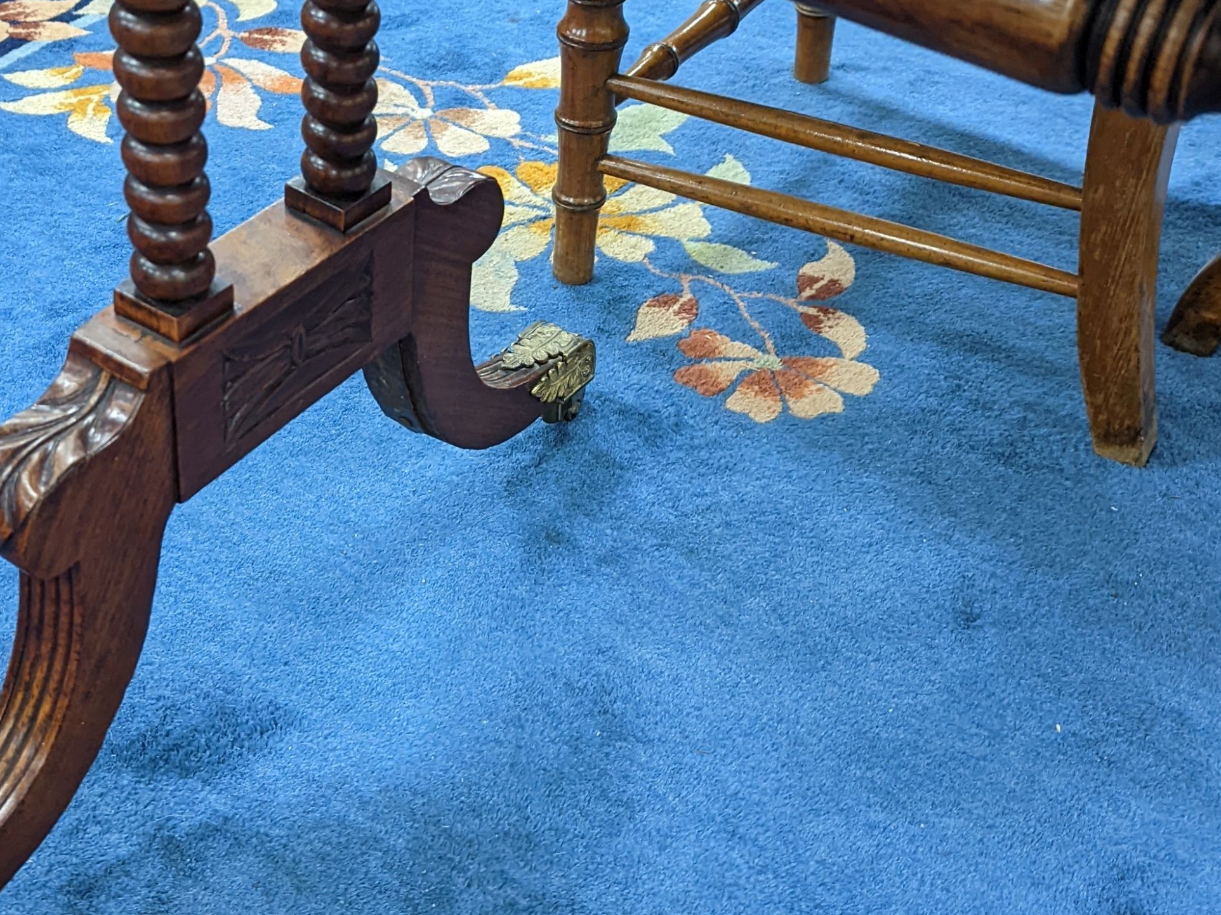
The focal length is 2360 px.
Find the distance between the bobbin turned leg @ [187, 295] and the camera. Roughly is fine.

898 mm

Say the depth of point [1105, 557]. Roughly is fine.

1036 mm

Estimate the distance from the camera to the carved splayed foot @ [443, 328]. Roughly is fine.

1001 mm

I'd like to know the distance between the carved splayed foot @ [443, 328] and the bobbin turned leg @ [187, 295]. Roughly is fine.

146 mm

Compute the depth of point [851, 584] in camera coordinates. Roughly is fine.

1029 mm

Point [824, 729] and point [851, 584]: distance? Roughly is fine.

78 mm

